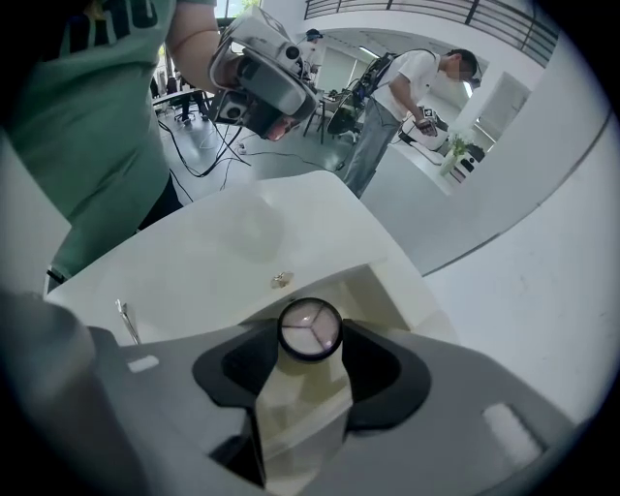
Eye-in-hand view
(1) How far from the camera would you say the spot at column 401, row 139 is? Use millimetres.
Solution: about 1441 mm
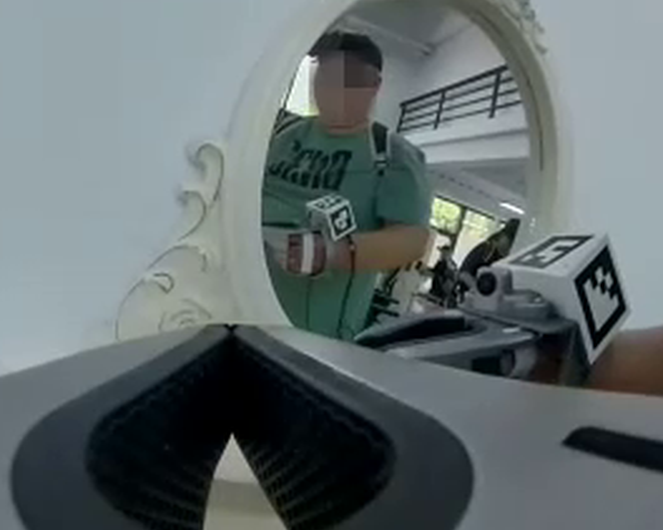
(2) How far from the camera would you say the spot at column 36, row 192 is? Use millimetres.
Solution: about 394 mm
